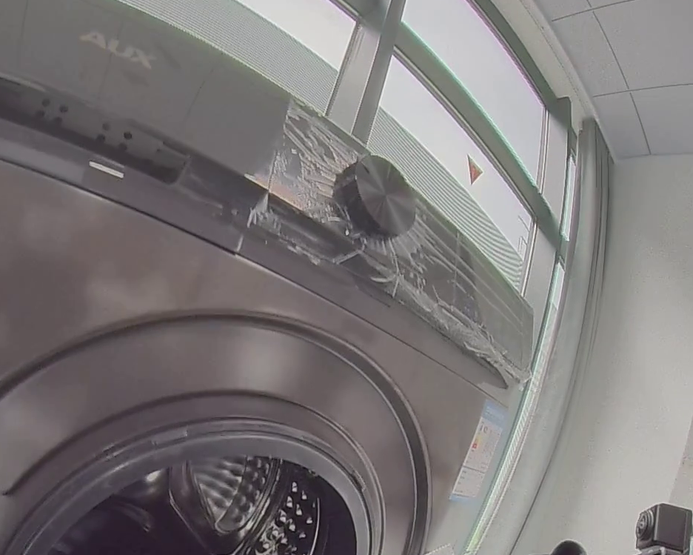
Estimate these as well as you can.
From this vantage point, how far off is the surface at [350, 110]?
=> 123.4 cm
Between the surface at [439, 259] and the surface at [201, 109], what's the distance?
=> 21.4 cm
How far into the scene is the surface at [255, 413], counting from the camera?
=> 23.2 cm
So which is further, the surface at [309, 75] or the surface at [439, 259]?
=> the surface at [309, 75]
Depth comparison between the surface at [47, 219] and the surface at [549, 224]: which is farther?
=> the surface at [549, 224]
Quick one: depth of the surface at [201, 109]?
=> 20.4 cm
